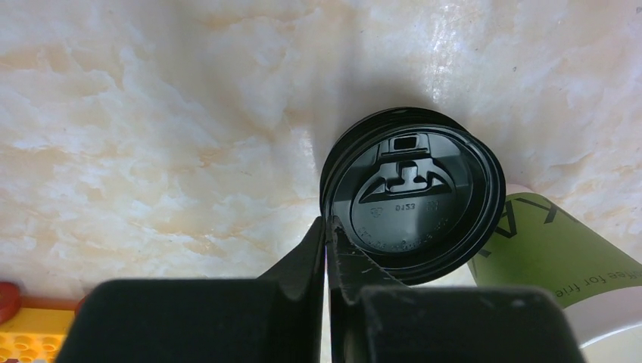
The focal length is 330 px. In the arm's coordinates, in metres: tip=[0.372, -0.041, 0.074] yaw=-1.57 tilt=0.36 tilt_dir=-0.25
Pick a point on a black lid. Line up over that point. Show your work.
Black lid: at (413, 185)
Going straight down, the gripper lands at: (322, 201)
Error right in the image ≈ 0.046 m
Error up in the image ≈ 0.006 m
Image right, in the arm's axes = (cos(yaw), sin(yaw)) = (cos(-1.57), sin(-1.57)) = (0.001, -1.000)
Image up, in the arm's axes = (-sin(yaw), cos(yaw)) = (1.000, 0.001)
Move = error right × image right + error up × image up = 0.046 × (0.001, -1.000) + 0.006 × (1.000, 0.001) = (0.006, -0.046) m
Target = tip + move = (0.372, -0.041) + (0.006, -0.046) = (0.378, -0.087) m
Length of the move = √(0.006² + (-0.046)²) = 0.046 m
Lined up before the move (within 0.02 m)? 0.046 ≥ 0.02, so no
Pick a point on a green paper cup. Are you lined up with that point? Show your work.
Green paper cup: at (544, 252)
Going straight down, the gripper lands at: (322, 201)
Error right in the image ≈ 0.111 m
Error up in the image ≈ -0.022 m
Image right, in the arm's axes = (cos(yaw), sin(yaw)) = (cos(-1.57), sin(-1.57)) = (0.001, -1.000)
Image up, in the arm's axes = (-sin(yaw), cos(yaw)) = (1.000, 0.001)
Move = error right × image right + error up × image up = 0.111 × (0.001, -1.000) + (-0.022) × (1.000, 0.001) = (-0.022, -0.111) m
Target = tip + move = (0.372, -0.041) + (-0.022, -0.111) = (0.350, -0.152) m
Length of the move = √((-0.022)² + (-0.111)²) = 0.113 m
Lined up (within 0.02 m)? 0.113 ≥ 0.02, so no
